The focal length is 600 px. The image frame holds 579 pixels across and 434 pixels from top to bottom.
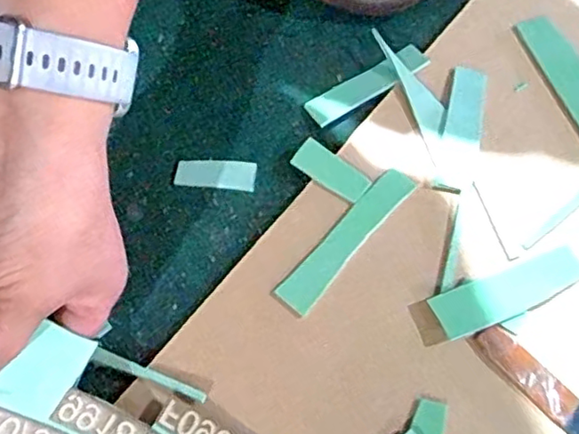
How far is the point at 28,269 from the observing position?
0.227 m

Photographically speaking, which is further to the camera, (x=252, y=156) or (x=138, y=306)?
(x=252, y=156)

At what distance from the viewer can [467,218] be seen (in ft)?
1.181

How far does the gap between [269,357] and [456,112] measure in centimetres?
19.5

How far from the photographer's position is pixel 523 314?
0.335 meters

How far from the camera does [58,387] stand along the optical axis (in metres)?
0.284

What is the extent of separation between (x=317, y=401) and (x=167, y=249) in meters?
0.123

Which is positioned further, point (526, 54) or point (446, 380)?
point (526, 54)

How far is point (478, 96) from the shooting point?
1.280ft

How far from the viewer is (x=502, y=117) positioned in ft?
1.297

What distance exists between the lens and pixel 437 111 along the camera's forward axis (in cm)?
38.6

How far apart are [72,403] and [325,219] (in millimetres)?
169

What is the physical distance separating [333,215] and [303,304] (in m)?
0.059

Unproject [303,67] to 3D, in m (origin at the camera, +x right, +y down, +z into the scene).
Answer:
(0.010, -0.103, 0.414)

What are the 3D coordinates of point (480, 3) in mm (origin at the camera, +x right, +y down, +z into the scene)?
(135, -151, 426)

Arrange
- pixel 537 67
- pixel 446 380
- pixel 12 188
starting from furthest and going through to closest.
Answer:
pixel 537 67, pixel 446 380, pixel 12 188

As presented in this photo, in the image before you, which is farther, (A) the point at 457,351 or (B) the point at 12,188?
(A) the point at 457,351

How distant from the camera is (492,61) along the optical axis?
41.3cm

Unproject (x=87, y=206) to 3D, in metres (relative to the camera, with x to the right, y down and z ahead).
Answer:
(-0.078, -0.004, 0.232)

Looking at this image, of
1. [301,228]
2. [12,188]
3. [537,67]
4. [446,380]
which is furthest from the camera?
[537,67]

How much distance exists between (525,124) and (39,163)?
304 millimetres

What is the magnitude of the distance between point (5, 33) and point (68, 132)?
0.038 meters

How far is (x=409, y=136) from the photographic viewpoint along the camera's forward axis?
1.255ft
